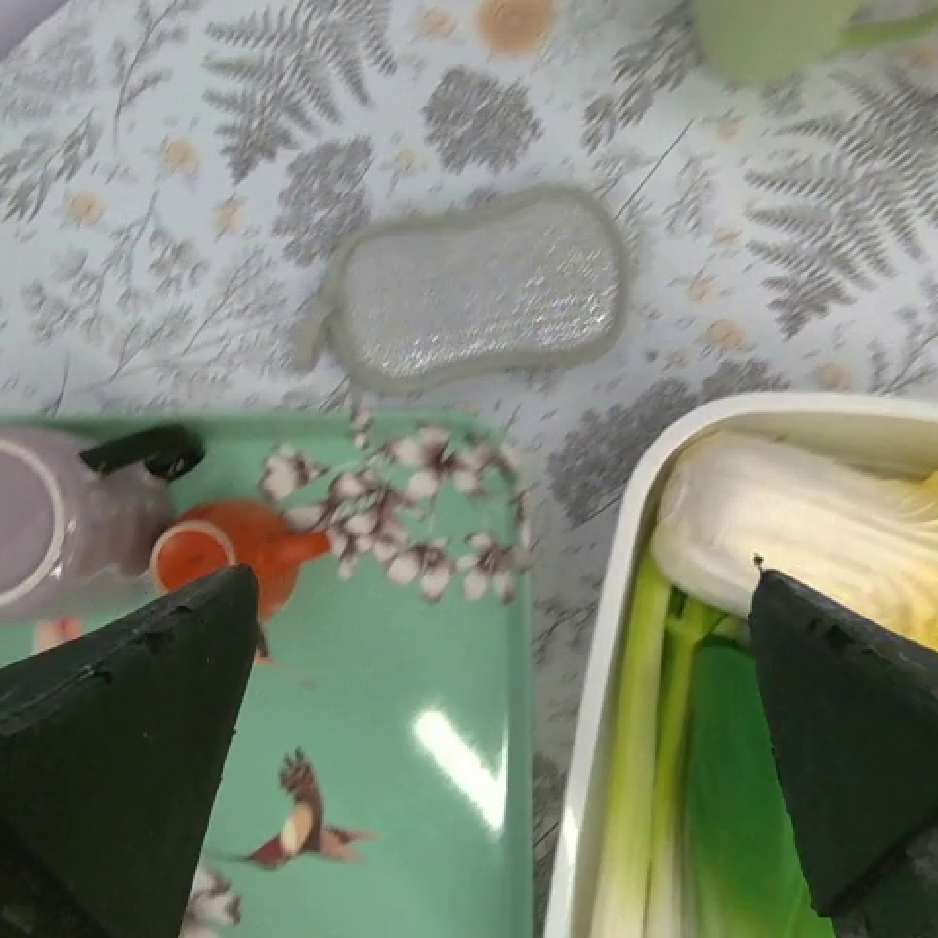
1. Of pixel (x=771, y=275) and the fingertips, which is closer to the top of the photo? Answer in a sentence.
Pixel (x=771, y=275) is nearer the top of the photo than the fingertips.
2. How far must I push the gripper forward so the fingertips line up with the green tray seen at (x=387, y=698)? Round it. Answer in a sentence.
Counting only the direction the gripper points, the green tray seen at (x=387, y=698) is ahead of the jaw tips by 0.10 meters.
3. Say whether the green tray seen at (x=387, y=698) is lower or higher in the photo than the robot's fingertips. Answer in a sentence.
In the photo, the green tray seen at (x=387, y=698) appears lower than the robot's fingertips.
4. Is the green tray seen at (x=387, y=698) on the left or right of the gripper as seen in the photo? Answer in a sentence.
Relative to my fingers, the green tray seen at (x=387, y=698) is on my left.
